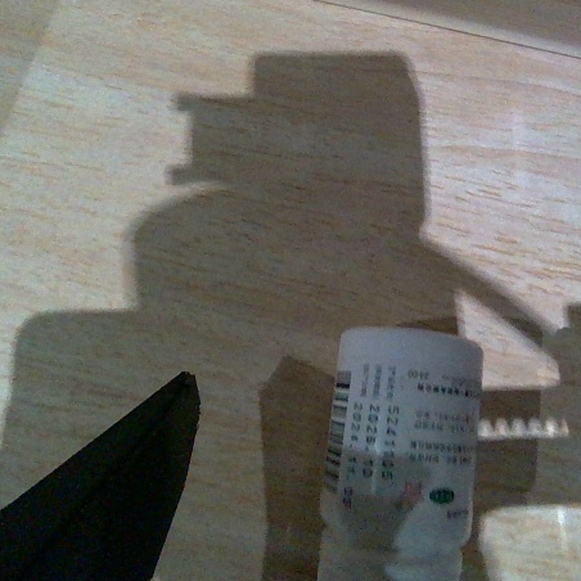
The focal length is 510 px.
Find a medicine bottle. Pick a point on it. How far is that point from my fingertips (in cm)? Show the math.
Where the fingertips would meet: at (401, 393), depth ≈ 10.0 cm
Medicine bottle: at (401, 465), depth ≈ 9.1 cm
Forward = object depth - fingertip depth = 9.1 - 10.0 = -0.9 cm
Right of the fingertips ≈ -0.1 cm
Down from the fingertips ≈ 1.1 cm
Distance = √(forward² + right² + down²) = √((-0.9)² + (-0.1)² + 1.1²) = 1.4 cm
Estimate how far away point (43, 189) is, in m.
0.130
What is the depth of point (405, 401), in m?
0.093
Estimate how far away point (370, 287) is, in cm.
12.9
